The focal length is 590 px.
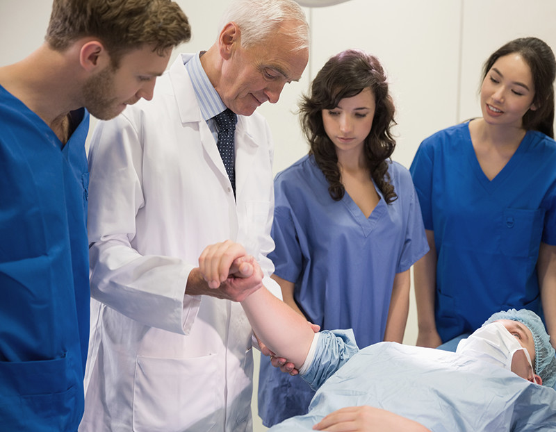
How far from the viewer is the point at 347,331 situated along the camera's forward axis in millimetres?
1570

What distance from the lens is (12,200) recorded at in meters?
0.94

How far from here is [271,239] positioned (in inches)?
61.2

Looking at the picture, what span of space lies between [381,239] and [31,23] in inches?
69.5

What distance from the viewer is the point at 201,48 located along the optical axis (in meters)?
2.87

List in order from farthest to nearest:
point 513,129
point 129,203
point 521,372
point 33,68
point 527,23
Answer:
point 527,23 > point 513,129 > point 521,372 > point 129,203 > point 33,68

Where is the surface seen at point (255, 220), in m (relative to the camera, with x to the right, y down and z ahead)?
(-0.06, 0.01, 1.46)

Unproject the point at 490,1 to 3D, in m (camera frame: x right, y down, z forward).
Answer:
(1.07, -1.08, 2.96)

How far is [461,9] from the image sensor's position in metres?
3.01

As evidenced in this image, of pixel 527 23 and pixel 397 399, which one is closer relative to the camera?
pixel 397 399

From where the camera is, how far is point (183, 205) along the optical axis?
4.40 ft

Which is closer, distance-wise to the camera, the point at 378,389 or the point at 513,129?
the point at 378,389

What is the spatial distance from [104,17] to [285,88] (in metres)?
2.14

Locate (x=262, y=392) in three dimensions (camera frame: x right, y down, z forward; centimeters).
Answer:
(-5, 54, 181)

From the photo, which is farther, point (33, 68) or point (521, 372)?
point (521, 372)

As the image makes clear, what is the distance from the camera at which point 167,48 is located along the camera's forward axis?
1.02 m

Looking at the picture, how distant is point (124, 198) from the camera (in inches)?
48.8

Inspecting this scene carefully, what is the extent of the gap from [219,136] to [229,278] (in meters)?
0.44

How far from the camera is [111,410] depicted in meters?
1.33

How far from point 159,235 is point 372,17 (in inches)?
83.0

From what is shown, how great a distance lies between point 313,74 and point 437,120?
2.34 feet

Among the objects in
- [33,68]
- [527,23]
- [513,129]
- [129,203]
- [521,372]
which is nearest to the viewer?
[33,68]

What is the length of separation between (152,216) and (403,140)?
2136 mm
